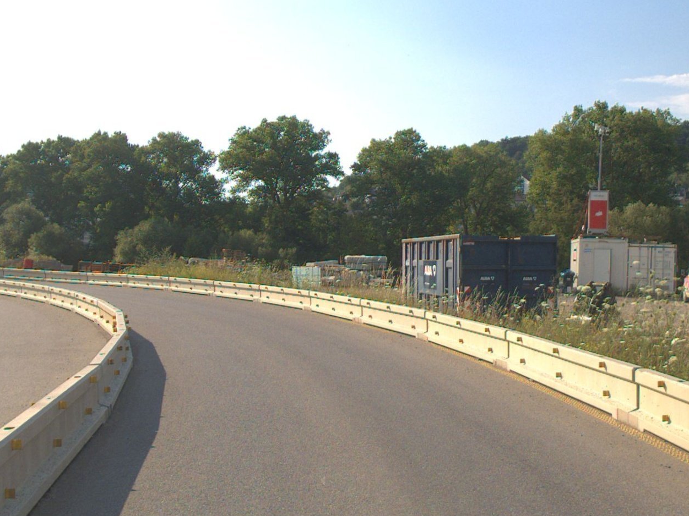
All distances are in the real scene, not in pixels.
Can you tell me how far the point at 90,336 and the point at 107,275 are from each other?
22298 millimetres

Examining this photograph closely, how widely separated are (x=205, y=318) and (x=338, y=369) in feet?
31.8

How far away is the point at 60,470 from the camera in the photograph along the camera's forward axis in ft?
19.8

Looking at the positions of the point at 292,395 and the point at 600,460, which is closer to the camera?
the point at 600,460

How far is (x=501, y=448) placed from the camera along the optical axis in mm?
7109

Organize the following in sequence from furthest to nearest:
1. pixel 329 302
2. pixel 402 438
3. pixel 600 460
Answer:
pixel 329 302
pixel 402 438
pixel 600 460

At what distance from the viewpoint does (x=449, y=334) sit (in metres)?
14.9

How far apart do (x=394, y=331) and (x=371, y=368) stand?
214 inches

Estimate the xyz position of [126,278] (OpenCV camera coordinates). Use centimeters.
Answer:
(-919, 83, 3782)

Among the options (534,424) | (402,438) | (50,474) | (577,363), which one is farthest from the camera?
(577,363)

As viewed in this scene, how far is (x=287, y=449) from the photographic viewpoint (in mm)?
7091

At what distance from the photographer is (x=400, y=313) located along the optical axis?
1762cm

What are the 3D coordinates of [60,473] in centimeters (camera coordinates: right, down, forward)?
(-190, 138, 603)

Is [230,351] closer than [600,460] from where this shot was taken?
No

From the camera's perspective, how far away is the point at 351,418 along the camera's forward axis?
840 centimetres

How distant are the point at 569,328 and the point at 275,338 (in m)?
6.01

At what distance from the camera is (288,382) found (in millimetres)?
10867

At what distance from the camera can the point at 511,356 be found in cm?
1210

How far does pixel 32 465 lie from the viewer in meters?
5.31

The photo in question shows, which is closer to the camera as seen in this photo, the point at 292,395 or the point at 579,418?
the point at 579,418

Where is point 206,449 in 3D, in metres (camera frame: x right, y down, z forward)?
(-1.10, 1.45, 7.11)

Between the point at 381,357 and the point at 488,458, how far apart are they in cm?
641

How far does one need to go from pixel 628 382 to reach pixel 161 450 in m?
4.34
